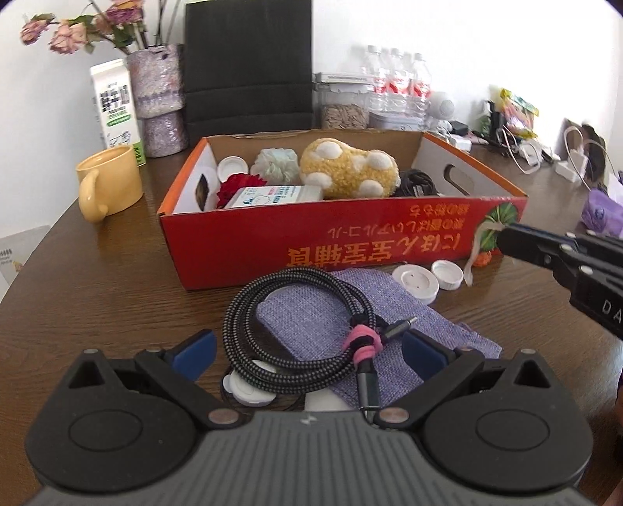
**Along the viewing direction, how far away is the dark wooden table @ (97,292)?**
Approximately 21.8 centimeters.

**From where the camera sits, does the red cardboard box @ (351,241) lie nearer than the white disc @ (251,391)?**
No.

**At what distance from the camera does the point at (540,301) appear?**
Approximately 21.0 centimeters.

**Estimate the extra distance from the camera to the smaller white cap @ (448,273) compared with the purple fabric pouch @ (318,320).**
Approximately 5.1 centimeters.

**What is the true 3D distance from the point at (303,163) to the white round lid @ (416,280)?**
Approximately 15.8 centimeters.

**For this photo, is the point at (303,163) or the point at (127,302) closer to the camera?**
The point at (127,302).

